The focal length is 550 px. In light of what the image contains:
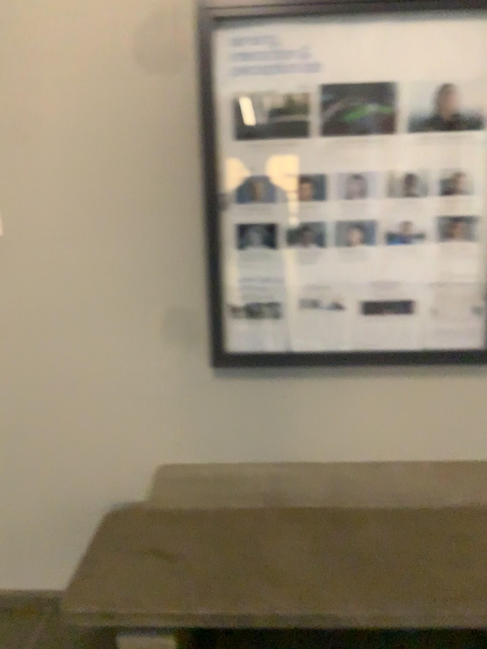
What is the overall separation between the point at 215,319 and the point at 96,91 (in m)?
0.82

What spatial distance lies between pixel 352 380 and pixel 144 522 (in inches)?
34.3

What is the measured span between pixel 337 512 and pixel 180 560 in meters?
0.58

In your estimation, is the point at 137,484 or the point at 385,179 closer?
the point at 385,179

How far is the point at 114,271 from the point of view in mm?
1862

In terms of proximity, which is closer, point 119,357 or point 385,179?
point 385,179

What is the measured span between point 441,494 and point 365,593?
0.55 metres

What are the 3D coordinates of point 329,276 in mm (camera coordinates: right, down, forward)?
(286, -135, 1809)

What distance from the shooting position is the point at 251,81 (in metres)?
1.68

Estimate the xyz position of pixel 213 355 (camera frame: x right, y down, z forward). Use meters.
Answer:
(-0.10, 0.13, 1.91)

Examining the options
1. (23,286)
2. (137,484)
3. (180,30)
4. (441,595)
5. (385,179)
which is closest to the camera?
(441,595)

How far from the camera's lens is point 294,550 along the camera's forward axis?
1734 millimetres

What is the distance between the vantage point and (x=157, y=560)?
5.61ft

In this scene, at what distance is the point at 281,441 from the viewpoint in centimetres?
199

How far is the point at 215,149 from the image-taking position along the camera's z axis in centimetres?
175

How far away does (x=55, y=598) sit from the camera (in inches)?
85.7

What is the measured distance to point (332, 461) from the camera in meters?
1.98

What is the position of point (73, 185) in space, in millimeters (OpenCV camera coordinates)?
(-552, -432, 1802)

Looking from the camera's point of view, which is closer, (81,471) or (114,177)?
(114,177)

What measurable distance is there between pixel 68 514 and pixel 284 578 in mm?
925

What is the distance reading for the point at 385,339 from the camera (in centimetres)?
183

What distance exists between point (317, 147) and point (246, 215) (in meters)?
0.31

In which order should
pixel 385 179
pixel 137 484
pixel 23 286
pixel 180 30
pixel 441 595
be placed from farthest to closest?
pixel 137 484
pixel 23 286
pixel 385 179
pixel 180 30
pixel 441 595
